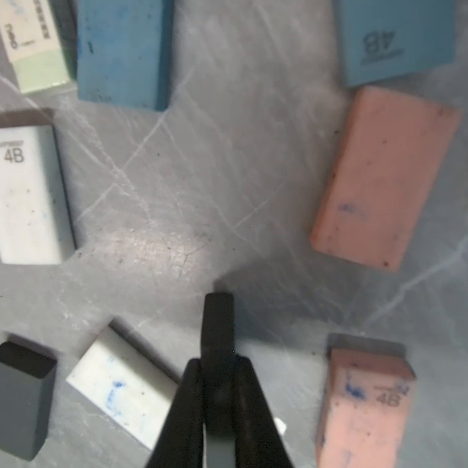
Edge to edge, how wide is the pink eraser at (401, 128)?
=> 25 mm
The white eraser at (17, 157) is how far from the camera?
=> 98 mm
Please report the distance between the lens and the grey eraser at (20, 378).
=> 123 mm
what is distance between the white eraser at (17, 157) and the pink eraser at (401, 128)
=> 113 mm
